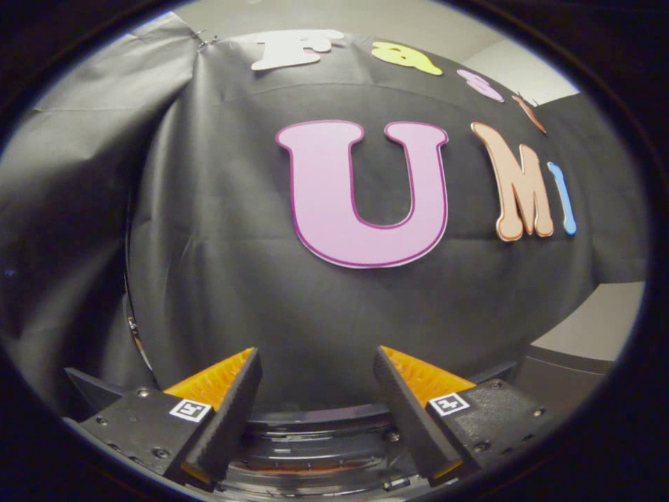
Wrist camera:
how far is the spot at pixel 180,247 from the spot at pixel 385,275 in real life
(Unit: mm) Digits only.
325
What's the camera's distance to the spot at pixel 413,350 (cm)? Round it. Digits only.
36
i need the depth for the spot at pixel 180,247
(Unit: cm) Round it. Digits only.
29
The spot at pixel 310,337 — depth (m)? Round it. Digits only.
0.34
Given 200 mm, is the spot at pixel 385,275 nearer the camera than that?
No.
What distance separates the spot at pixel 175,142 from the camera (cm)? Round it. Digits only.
28
